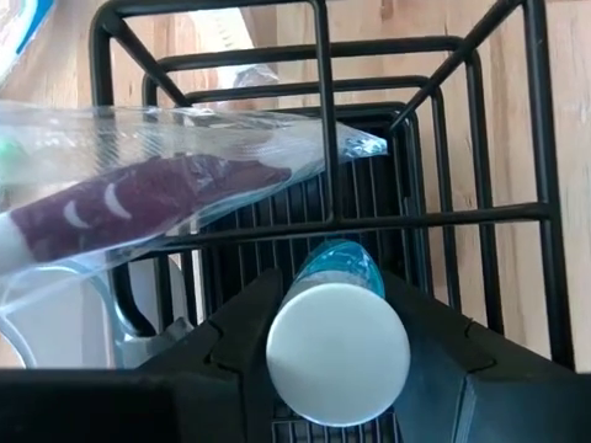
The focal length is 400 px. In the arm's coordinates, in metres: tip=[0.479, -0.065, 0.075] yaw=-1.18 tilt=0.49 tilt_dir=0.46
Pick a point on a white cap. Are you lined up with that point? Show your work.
White cap: pixel (337, 348)
Spot straight below the gripper: (326, 294)
Offset right in the image ≈ -0.001 m
Offset up in the image ≈ -0.007 m
Image right, in the arm's axes = (cos(yaw), sin(yaw)) = (cos(-1.18), sin(-1.18)) = (0.381, -0.925)
Image up, in the arm's axes = (-sin(yaw), cos(yaw)) = (0.925, 0.381)
Move = offset right · image right + offset up · image up = -0.001 · (0.381, -0.925) + (-0.007) · (0.925, 0.381) = (-0.007, -0.002) m
Target = tip + move = (0.479, -0.065) + (-0.007, -0.002) = (0.472, -0.067) m
Distance to move = √((-0.007)² + (-0.002)²) = 0.007 m
Lined up (within 0.02 m)? 0.007 < 0.02, so yes
